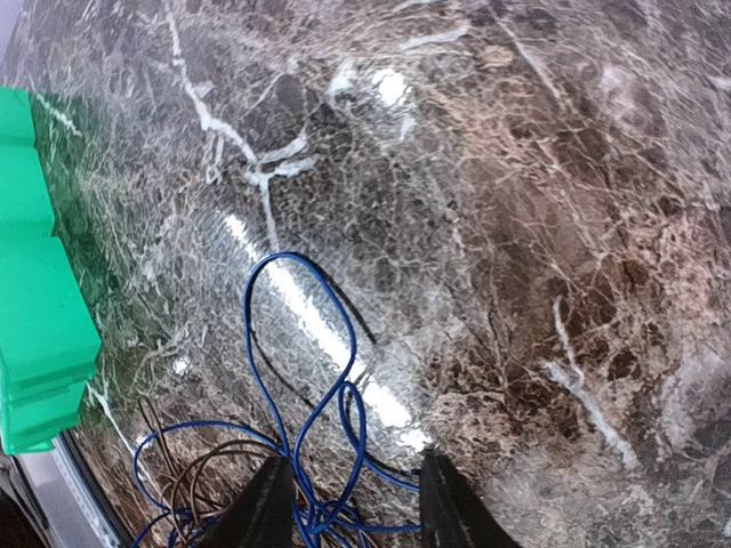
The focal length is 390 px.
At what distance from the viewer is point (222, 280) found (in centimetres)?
15.9

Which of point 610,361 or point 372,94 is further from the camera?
point 372,94

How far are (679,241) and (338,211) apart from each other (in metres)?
0.11

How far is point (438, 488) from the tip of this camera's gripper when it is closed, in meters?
0.03

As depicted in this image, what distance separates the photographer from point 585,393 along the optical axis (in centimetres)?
9.7

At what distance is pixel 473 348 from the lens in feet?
0.37

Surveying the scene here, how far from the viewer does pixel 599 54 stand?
0.279 feet

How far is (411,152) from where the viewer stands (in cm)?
11.6

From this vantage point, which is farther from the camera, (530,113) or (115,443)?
(115,443)

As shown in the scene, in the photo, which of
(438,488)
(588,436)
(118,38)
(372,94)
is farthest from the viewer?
(118,38)

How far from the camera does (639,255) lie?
87 mm

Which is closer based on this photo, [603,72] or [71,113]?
[603,72]

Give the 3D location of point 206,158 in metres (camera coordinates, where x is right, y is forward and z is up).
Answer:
(-0.065, 0.159, 0.051)

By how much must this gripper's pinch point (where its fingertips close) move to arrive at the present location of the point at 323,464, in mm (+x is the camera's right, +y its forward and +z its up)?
(-13, 50, -23)

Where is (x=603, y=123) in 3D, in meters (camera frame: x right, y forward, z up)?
(0.069, 0.088, 0.042)

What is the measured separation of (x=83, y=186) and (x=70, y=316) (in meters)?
0.09

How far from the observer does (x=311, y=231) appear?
0.446 ft

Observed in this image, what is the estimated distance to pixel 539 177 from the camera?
0.10 metres

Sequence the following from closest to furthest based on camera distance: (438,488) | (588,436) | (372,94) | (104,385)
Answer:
(438,488)
(588,436)
(372,94)
(104,385)

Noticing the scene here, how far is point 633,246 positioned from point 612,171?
0.02 meters

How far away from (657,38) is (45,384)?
33.5 cm

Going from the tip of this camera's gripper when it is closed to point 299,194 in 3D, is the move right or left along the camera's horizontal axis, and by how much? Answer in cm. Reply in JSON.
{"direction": "left", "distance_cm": 2.0}

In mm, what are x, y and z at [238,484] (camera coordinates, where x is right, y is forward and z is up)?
(-58, 171, -105)

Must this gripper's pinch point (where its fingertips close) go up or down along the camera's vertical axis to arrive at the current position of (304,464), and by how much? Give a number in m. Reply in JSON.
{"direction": "down", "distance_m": 0.026}

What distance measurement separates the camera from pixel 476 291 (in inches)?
4.36

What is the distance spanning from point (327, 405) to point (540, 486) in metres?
0.08

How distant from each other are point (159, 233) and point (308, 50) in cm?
11.4
